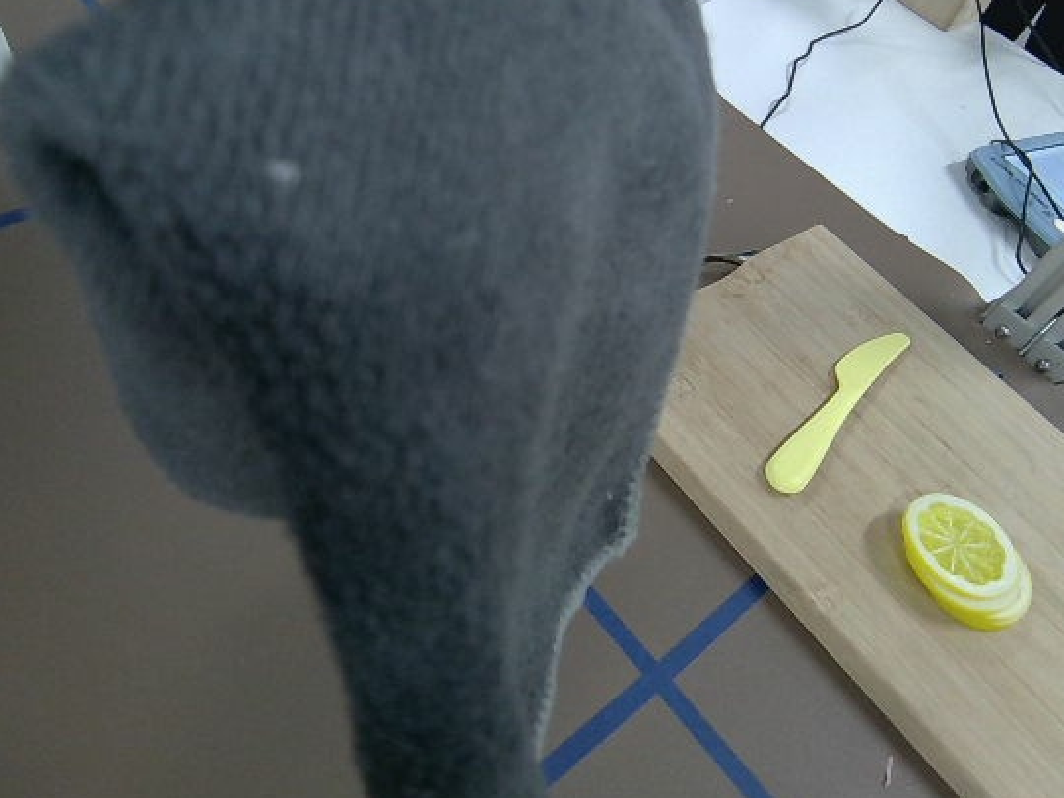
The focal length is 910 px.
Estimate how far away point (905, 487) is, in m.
0.498
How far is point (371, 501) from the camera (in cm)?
10.6
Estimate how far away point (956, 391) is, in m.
0.557
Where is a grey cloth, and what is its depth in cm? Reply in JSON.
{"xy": [371, 174], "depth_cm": 9.7}
